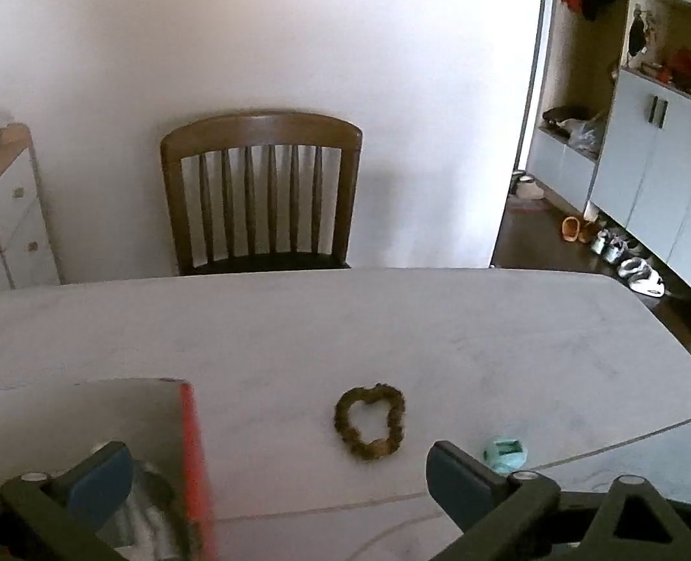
Input: Could you estimate how far the open box @ (x=25, y=410) is from the camera?
Output: 0.245m
Input: Which of these two is further from the camera: pixel (x=226, y=64), the white bench @ (x=351, y=325)?
Output: Pixel (x=226, y=64)
Input: How do pixel (x=473, y=506) and pixel (x=596, y=36) compare, which is closer to the camera?
Output: Pixel (x=473, y=506)
Input: Using depth, how far is the white bench @ (x=351, y=325) from pixel (x=226, y=64)?
Output: 0.781m
Input: Order pixel (x=634, y=120) and pixel (x=62, y=265) by distance to the camera: which is closest?
Output: Pixel (x=62, y=265)
